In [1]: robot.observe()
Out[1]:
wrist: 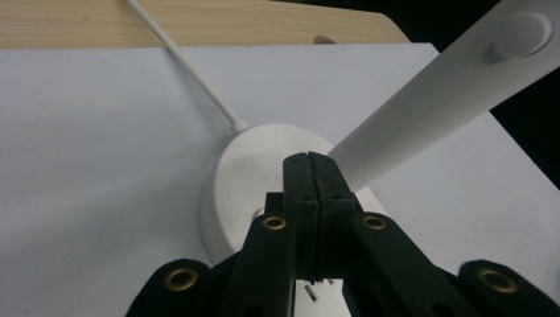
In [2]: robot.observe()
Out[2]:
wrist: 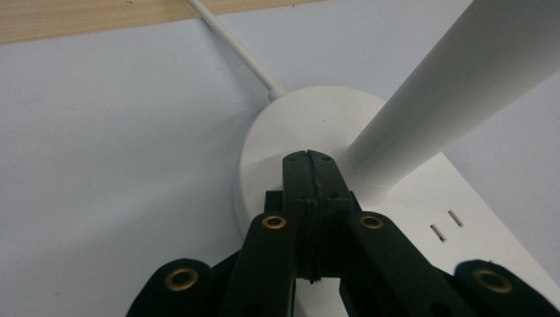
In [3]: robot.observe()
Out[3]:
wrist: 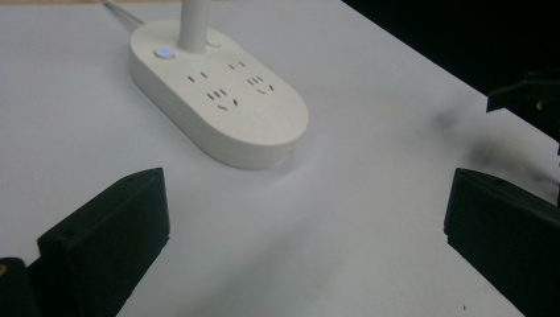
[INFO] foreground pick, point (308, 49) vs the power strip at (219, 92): the power strip at (219, 92)
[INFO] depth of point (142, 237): 7 cm
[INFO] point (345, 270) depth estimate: 20 cm
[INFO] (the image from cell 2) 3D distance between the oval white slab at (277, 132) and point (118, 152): 8 cm
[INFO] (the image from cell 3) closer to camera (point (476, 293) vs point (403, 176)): point (476, 293)
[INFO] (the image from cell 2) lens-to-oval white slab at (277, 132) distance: 12 cm
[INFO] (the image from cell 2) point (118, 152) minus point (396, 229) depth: 7 cm
